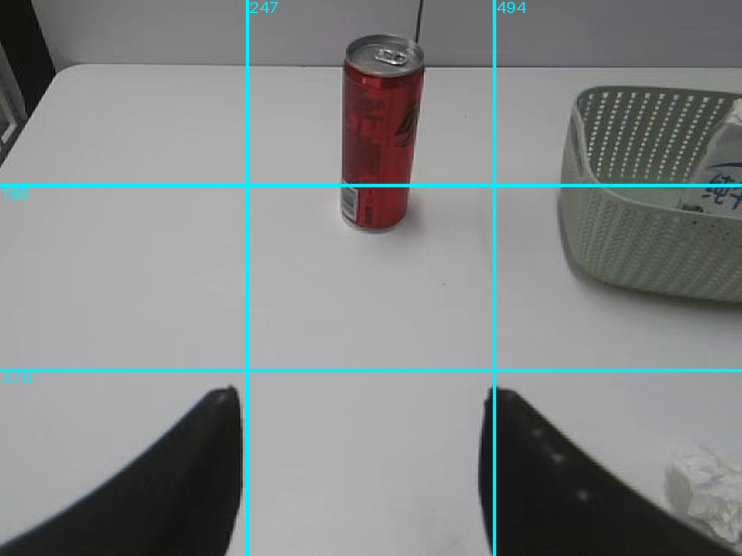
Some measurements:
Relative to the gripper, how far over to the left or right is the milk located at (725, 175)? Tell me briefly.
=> Estimate: 272 mm right.
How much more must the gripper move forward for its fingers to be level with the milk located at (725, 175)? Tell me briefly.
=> Around 354 mm to go.
